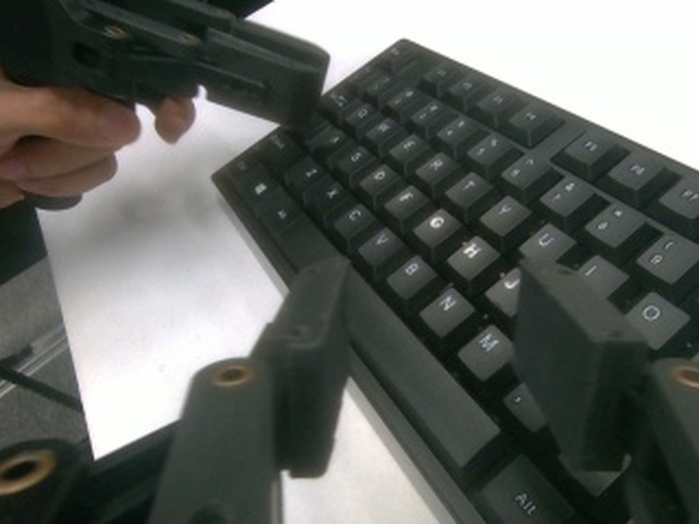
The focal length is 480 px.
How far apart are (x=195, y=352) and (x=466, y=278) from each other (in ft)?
0.38

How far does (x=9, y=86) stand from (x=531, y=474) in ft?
0.71

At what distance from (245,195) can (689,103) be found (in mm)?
194

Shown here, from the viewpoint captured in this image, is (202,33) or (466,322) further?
(202,33)

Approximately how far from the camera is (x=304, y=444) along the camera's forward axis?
75 mm

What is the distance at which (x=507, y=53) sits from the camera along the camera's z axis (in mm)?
241

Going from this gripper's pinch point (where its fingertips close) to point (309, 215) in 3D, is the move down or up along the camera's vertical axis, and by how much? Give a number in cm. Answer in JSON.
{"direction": "up", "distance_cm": 2.9}

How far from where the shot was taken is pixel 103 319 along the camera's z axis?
230mm

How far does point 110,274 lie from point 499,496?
8.41 inches

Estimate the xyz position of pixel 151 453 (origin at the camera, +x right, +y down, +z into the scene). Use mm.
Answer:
(-26, 25, 65)

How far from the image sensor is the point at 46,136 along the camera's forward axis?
19.0 cm

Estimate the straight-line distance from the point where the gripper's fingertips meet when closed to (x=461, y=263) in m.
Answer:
0.05

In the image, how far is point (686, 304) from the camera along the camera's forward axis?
0.12 meters

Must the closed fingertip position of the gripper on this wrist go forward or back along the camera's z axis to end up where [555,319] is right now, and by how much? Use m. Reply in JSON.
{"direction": "back", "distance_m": 0.032}

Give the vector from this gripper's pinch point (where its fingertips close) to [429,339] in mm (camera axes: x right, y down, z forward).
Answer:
(7, 16, 36)

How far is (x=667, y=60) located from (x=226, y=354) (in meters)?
0.23

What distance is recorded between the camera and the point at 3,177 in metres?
0.20

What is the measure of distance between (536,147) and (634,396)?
0.13m

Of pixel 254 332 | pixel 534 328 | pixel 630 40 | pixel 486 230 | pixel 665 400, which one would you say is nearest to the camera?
pixel 665 400

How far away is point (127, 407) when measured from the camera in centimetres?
19.4

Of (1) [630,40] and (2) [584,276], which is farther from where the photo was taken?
(1) [630,40]

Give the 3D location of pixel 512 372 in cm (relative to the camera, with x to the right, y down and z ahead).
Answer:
(4.6, 3.1, 13.0)

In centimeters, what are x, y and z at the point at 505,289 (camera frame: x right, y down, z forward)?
(4.9, 0.8, 14.4)

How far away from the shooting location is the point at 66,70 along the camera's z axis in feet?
0.57

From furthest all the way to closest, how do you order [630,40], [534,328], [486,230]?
[630,40]
[486,230]
[534,328]

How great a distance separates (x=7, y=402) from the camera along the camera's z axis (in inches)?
46.55
